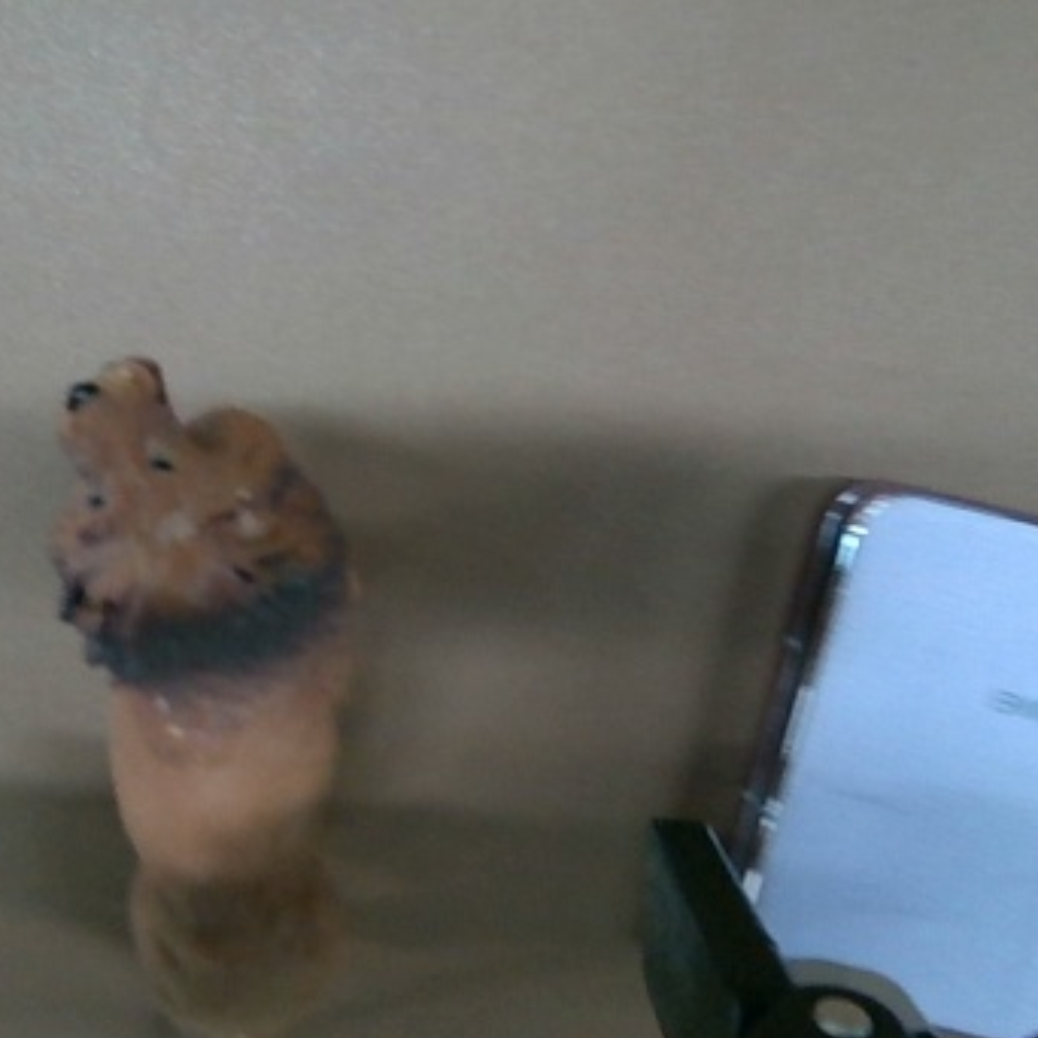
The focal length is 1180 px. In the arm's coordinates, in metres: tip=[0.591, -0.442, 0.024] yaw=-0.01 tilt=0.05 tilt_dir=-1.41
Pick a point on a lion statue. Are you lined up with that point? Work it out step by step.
Lion statue: pixel (204, 708)
Where the gripper would land: (302, 846)
Offset right in the image ≈ -0.009 m
Offset up in the image ≈ 0.031 m
Image right, in the arm's axes = (cos(yaw), sin(yaw)) = (cos(-0.01), sin(-0.01)) = (1.000, -0.010)
Image up, in the arm's axes = (-sin(yaw), cos(yaw)) = (0.010, 1.000)
Move = offset right * image right + offset up * image up = -0.009 * (1.000, -0.010) + 0.031 * (0.010, 1.000) = (-0.009, 0.031) m
New position = tip + move = (0.591, -0.442) + (-0.009, 0.031) = (0.582, -0.411) m
Length of the move = sqrt((-0.009)^2 + 0.031^2) = 0.032 m
Lined up (within 0.02 m)? 0.032 >= 0.02, so no
